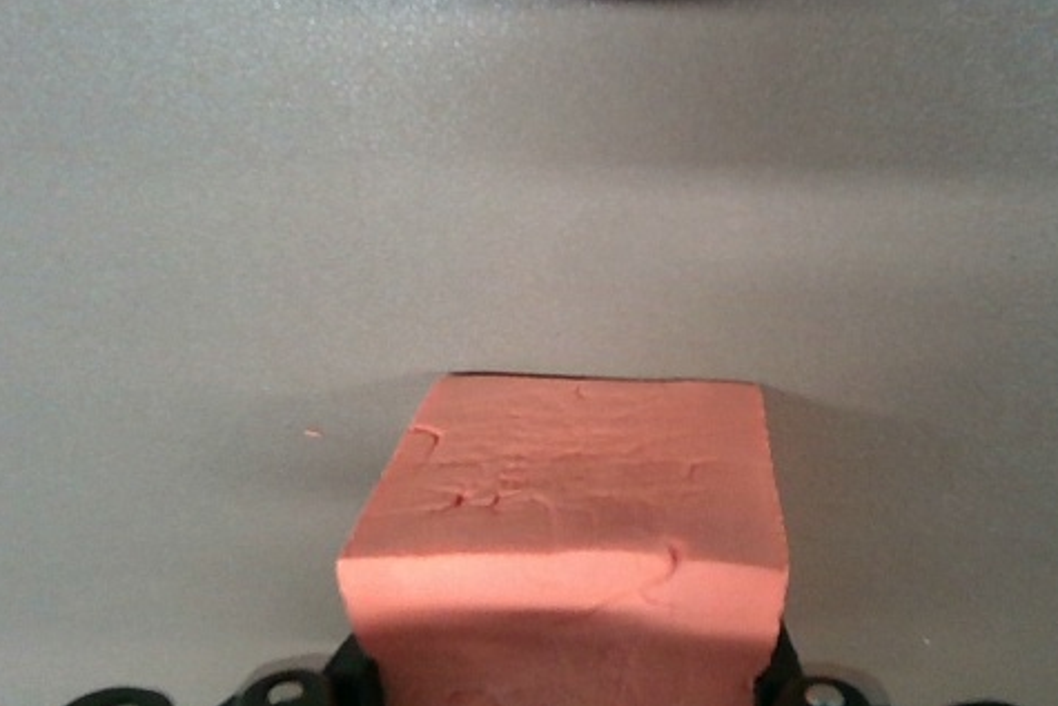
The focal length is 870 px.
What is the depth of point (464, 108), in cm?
15.5
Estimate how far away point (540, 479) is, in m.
0.132
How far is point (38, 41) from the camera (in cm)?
15.6
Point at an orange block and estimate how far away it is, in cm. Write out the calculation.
Pixel: (562, 569)
Edge pixels: (348, 611), (780, 611)
Size in pixels = 780 - 348 = 432 px
Real size ≈ 6.0 cm
Depth = focal length · real size / size in pixels = 870 · 6.0 / 432 = 12.1 cm
